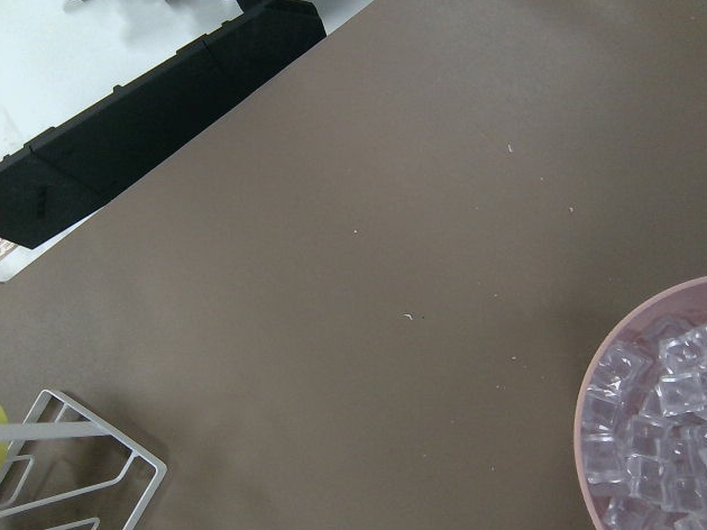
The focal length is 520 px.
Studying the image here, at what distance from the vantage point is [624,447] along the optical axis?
1.021 ft

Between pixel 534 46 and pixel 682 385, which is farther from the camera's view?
pixel 534 46

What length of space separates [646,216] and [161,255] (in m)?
0.411

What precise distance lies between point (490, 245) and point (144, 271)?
0.306 meters

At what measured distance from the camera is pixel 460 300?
0.416 metres

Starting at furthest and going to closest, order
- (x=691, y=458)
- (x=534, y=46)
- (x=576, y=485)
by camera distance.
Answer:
(x=534, y=46) > (x=576, y=485) > (x=691, y=458)

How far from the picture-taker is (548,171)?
431 mm

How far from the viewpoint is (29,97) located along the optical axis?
68.7 cm

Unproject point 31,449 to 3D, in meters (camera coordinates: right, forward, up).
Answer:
(-0.277, 0.446, -0.159)

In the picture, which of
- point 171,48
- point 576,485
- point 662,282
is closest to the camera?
point 576,485

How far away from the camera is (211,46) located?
18.49 inches

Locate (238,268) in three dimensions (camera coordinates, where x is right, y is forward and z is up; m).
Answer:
(-0.101, 0.458, -0.003)

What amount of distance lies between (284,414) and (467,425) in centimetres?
14.3

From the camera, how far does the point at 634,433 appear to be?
31.8 cm

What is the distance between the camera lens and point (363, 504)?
39.0 cm

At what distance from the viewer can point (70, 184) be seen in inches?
20.67

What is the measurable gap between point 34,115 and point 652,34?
710 mm

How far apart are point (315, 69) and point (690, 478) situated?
436 mm

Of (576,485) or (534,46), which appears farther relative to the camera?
(534,46)

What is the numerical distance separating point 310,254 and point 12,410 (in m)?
0.300

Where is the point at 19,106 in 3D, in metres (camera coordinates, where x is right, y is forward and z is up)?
(-0.440, 0.686, 0.210)

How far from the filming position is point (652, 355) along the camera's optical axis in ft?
1.060

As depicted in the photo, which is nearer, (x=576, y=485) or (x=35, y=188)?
(x=576, y=485)
